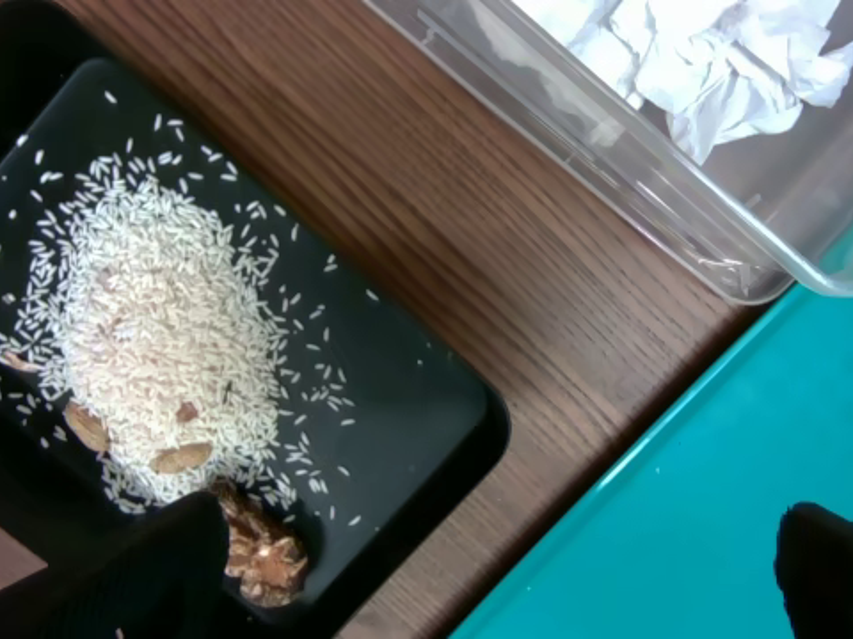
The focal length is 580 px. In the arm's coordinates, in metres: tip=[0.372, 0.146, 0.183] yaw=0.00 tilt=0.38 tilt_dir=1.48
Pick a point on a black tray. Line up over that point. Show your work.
Black tray: pixel (27, 77)
Where the gripper would land: (487, 359)
Error right in the image ≈ -0.204 m
Error up in the image ≈ 0.125 m
Image right, in the arm's axes = (cos(yaw), sin(yaw)) = (cos(0.00), sin(0.00)) = (1.000, 0.000)
Image up, in the arm's axes = (-sin(yaw), cos(yaw)) = (0.000, 1.000)
Move = error right * image right + error up * image up = -0.204 * (1.000, 0.000) + 0.125 * (0.000, 1.000) = (-0.204, 0.125) m
Target = tip + move = (0.372, 0.146) + (-0.204, 0.125) = (0.168, 0.271) m
Length of the move = sqrt((-0.204)^2 + 0.125^2) = 0.239 m
Lined up already (within 0.02 m)? 0.239 >= 0.02, so no
